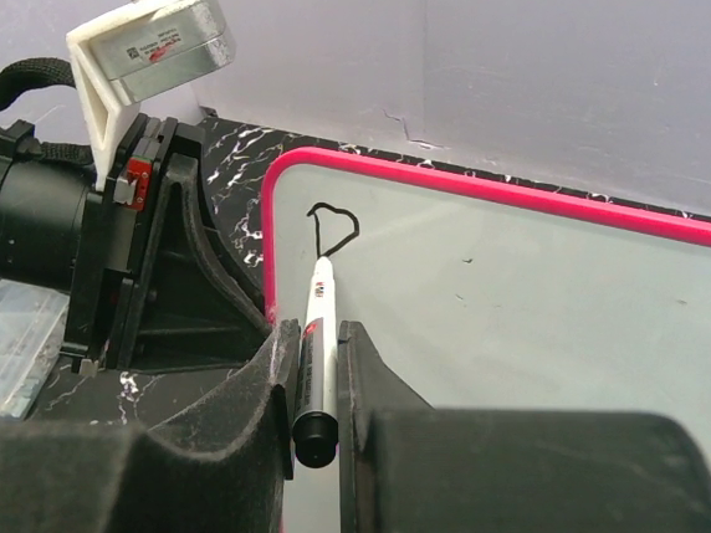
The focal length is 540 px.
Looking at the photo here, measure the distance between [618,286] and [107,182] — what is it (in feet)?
0.600

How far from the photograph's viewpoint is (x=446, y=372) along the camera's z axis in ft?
0.773

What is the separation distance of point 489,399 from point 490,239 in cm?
7.4

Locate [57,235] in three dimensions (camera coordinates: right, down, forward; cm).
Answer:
(-11.3, -1.2, 20.3)

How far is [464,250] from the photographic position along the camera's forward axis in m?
0.209

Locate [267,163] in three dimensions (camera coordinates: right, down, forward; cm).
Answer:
(-11.9, -14.0, 73.2)

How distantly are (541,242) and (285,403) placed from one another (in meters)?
0.134

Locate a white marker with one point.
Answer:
(321, 326)

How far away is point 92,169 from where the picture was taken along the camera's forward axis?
0.214m

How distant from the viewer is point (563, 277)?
0.196 m

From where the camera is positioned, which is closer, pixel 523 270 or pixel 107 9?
pixel 523 270

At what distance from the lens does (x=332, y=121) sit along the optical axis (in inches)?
30.36

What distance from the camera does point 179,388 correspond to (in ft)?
1.581

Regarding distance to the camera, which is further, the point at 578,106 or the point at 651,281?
the point at 578,106

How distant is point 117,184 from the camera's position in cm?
18.8

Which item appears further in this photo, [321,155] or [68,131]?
[68,131]

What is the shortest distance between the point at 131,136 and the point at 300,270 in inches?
3.55

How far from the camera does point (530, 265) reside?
20.0cm
